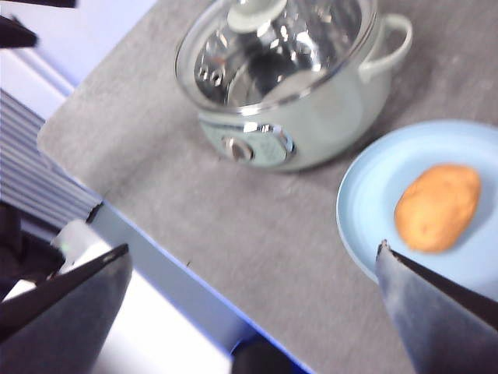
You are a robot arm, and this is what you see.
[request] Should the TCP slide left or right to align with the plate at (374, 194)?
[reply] right
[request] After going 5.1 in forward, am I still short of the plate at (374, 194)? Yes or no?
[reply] yes
